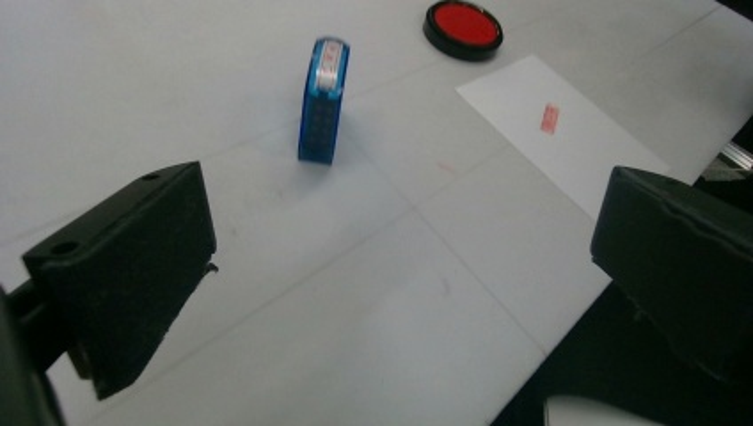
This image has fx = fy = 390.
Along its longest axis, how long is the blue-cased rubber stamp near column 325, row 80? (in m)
It comes to about 0.070 m.

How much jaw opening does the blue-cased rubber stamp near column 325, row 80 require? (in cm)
Approximately 1.9 cm.

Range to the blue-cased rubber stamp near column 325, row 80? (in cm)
The blue-cased rubber stamp near column 325, row 80 sits about 20.0 cm away.

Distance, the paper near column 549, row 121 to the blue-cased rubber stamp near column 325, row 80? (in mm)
approx 191 mm

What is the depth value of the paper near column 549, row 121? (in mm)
The camera is 301 mm from the paper near column 549, row 121.

